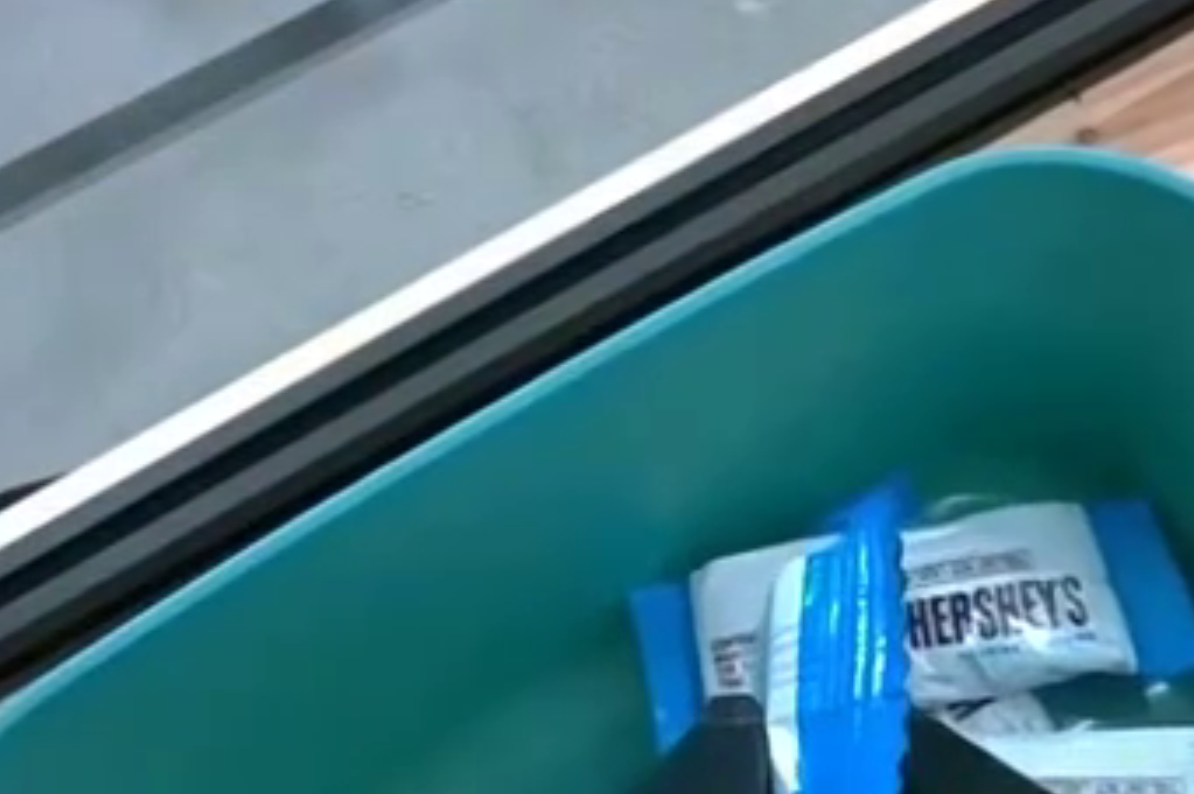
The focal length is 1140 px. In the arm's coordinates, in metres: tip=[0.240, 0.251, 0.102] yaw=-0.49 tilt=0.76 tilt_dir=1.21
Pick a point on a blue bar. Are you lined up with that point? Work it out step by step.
Blue bar: at (842, 729)
Where the gripper would land if lowered straight down: (815, 743)
Error right in the image ~ 0.002 m
Error up in the image ~ -0.004 m
Image right, in the arm's axes = (cos(yaw), sin(yaw)) = (cos(-0.49), sin(-0.49)) = (0.882, -0.471)
Image up, in the arm's axes = (-sin(yaw), cos(yaw)) = (0.471, 0.882)
Move = error right * image right + error up * image up = 0.002 * (0.882, -0.471) + (-0.004) * (0.471, 0.882) = (0.000, -0.004) m
Target = tip + move = (0.240, 0.251) + (0.000, -0.004) = (0.240, 0.247) m
Distance to move = sqrt(0.000**2 + (-0.004)**2) = 0.004 m
Lined up (within 0.02 m)? 0.004 < 0.02, so yes
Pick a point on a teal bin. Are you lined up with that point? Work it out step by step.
Teal bin: at (460, 536)
Where the gripper would land if lowered straight down: (815, 743)
Error right in the image ~ -0.053 m
Error up in the image ~ 0.042 m
Image right, in the arm's axes = (cos(yaw), sin(yaw)) = (cos(-0.49), sin(-0.49)) = (0.882, -0.471)
Image up, in the arm's axes = (-sin(yaw), cos(yaw)) = (0.471, 0.882)
Move = error right * image right + error up * image up = -0.053 * (0.882, -0.471) + 0.042 * (0.471, 0.882) = (-0.027, 0.062) m
Target = tip + move = (0.240, 0.251) + (-0.027, 0.062) = (0.213, 0.313) m
Distance to move = sqrt((-0.027)**2 + 0.062**2) = 0.068 m
Lined up (within 0.02 m)? 0.068 >= 0.02, so no
